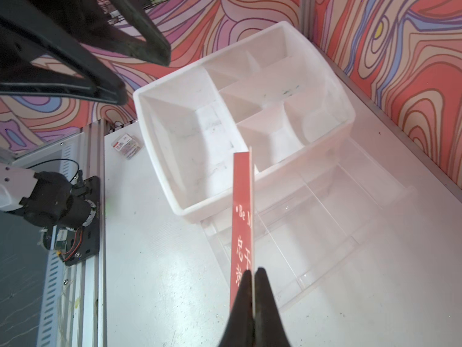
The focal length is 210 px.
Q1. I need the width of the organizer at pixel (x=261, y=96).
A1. It's about 9.5 inches across.

